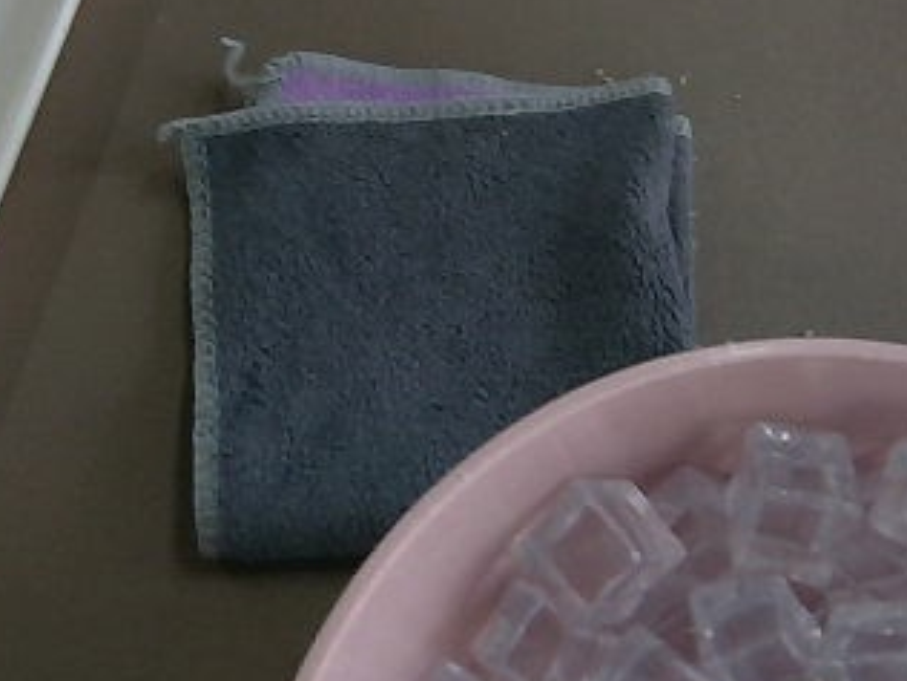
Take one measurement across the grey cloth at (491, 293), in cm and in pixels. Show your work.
Actual size ~ 12.3 cm
Edges: (193, 317), (688, 278)
Size in the image = sqrt((688 - 193)**2 + (317 - 278)**2) = 497 px
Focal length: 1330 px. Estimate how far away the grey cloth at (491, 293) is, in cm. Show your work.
Depth = focal length * actual size / size in the image = 1330 * 12.3 / 497 = 32.9 cm
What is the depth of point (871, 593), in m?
0.25
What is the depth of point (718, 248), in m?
0.35
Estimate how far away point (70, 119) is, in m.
0.35
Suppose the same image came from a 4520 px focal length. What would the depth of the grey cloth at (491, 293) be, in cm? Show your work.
Depth = focal length * actual size / size in the image = 4520 * 12.3 / 497 = 111.9 cm
